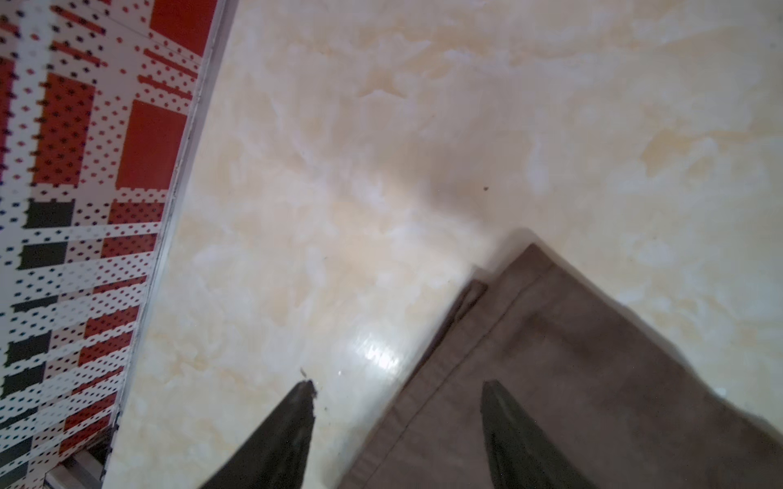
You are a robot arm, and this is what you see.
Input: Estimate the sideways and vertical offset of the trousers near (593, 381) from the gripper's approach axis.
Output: 10.3cm to the right, 3.8cm down
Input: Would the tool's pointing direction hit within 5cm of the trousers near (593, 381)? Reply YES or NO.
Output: NO
